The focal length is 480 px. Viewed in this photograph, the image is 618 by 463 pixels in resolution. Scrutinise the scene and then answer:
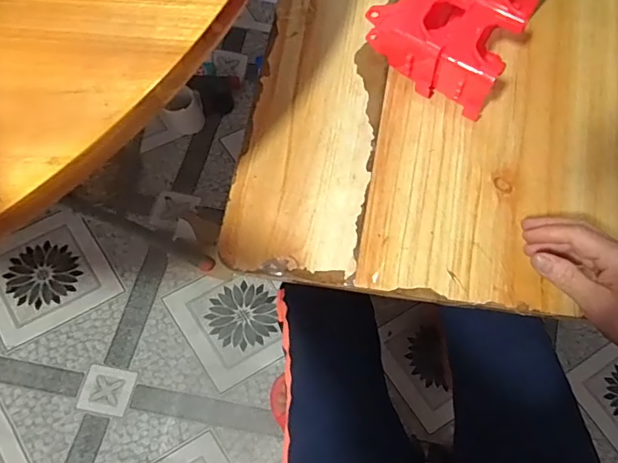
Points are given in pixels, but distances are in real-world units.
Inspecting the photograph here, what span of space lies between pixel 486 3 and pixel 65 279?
0.94 metres

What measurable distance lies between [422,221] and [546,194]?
0.426 ft

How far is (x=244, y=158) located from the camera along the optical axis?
1.621 ft

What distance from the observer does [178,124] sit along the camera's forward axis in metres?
1.08

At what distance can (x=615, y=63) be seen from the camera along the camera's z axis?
474mm

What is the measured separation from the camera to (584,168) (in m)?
0.45

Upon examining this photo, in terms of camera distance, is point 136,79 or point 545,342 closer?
point 136,79

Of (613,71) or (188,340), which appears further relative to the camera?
(188,340)

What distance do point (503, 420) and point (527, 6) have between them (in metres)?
0.46

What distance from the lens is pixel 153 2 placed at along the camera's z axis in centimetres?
33.0

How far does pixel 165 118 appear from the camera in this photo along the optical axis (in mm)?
1072

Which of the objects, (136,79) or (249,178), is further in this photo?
(249,178)

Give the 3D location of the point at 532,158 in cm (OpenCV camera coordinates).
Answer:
(22.9, -7.5, 45.6)

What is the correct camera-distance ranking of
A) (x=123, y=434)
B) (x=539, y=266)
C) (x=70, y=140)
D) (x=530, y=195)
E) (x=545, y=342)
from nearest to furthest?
(x=70, y=140) < (x=539, y=266) < (x=530, y=195) < (x=545, y=342) < (x=123, y=434)

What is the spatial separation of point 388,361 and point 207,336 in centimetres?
35.7

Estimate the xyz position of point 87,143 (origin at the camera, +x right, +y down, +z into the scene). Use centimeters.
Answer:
(-12.5, -5.2, 30.2)

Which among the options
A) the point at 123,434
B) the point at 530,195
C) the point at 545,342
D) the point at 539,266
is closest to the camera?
the point at 539,266

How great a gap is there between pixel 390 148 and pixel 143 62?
24.7cm

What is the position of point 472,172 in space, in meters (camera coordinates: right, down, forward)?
(0.167, -0.060, 0.463)

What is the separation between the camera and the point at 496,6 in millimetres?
426

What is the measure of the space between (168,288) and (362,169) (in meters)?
0.65

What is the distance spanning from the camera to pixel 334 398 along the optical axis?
1.873ft

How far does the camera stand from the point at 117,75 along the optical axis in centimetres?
31.5
